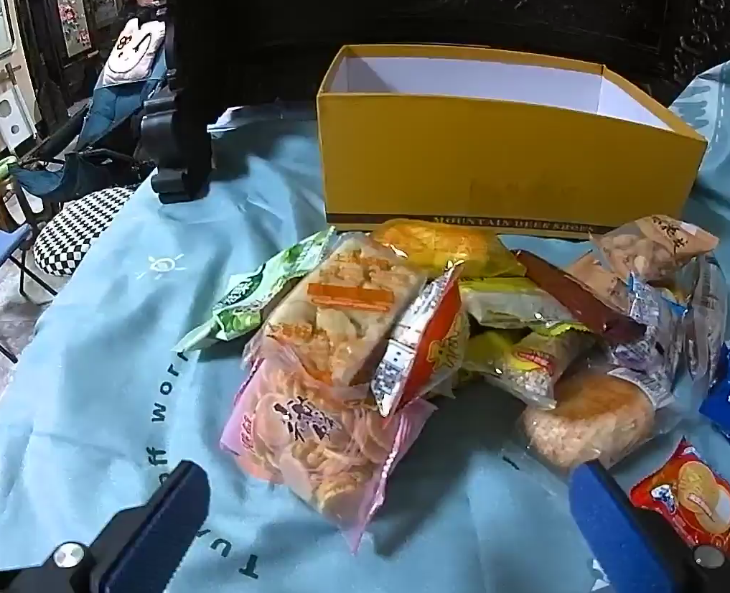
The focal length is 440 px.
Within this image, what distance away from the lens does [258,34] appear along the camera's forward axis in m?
0.497

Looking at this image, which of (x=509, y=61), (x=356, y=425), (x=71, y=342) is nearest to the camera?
(x=356, y=425)

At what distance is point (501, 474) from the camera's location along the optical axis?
0.681ft

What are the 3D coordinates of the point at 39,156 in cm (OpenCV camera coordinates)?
(-150.2, -68.6, 156.0)

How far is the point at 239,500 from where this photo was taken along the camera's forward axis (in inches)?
7.94

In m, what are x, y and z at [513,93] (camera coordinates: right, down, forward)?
(0.177, -0.252, 0.479)

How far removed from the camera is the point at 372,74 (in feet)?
1.578

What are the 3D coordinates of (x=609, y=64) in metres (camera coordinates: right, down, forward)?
(0.337, -0.339, 0.495)

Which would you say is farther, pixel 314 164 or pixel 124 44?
pixel 124 44

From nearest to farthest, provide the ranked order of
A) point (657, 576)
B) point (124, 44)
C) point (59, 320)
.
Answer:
point (657, 576) < point (59, 320) < point (124, 44)

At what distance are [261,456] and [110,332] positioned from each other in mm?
164

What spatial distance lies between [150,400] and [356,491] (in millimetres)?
153

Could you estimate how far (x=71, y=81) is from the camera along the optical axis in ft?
12.700

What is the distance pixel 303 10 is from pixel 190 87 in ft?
0.611

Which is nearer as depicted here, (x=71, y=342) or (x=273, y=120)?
(x=71, y=342)

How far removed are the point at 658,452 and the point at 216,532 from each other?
25.0 centimetres

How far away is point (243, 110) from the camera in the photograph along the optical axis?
59.8 cm

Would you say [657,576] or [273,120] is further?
[273,120]

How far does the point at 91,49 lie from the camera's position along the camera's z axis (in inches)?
157.80

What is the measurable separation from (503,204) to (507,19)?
0.326 m

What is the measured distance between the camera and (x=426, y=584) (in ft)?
0.549

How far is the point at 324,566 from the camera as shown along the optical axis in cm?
17.6

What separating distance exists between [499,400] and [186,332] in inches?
8.38
